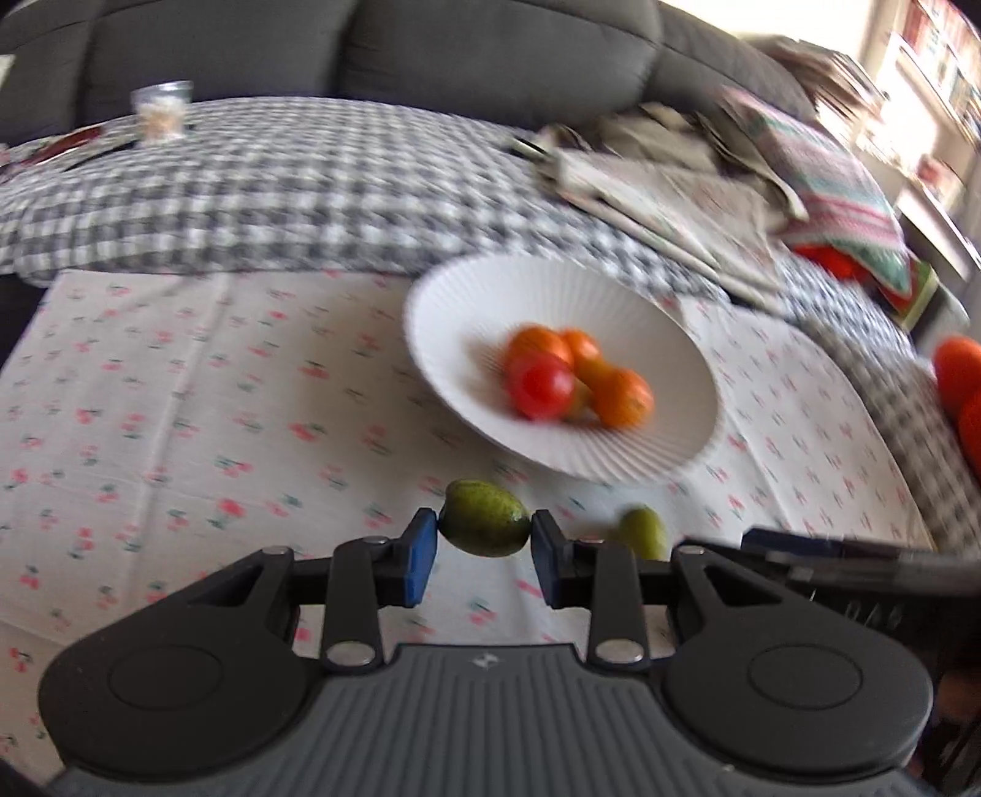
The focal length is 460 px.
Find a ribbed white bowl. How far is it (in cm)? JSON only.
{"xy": [468, 305], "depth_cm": 31.0}
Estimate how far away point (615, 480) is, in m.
0.214
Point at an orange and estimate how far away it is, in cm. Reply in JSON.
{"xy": [621, 400], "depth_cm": 25.7}
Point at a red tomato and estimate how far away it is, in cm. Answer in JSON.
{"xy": [539, 380], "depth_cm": 24.4}
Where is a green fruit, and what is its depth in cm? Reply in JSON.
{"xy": [482, 518], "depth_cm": 14.2}
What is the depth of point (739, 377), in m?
0.376
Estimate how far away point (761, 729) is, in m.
0.039
